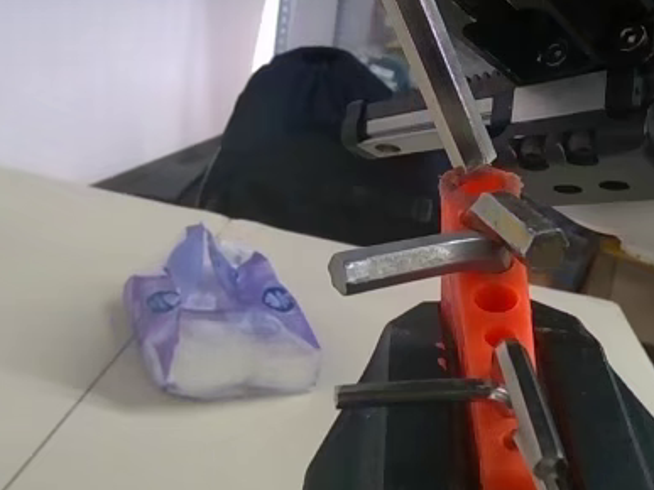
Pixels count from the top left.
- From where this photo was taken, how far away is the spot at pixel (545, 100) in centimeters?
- approximately 11.6 centimetres
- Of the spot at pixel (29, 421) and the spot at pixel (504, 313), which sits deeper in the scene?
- the spot at pixel (29, 421)
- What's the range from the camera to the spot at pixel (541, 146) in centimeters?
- approximately 11.8 centimetres
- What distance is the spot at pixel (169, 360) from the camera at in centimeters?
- approximately 36.7 centimetres
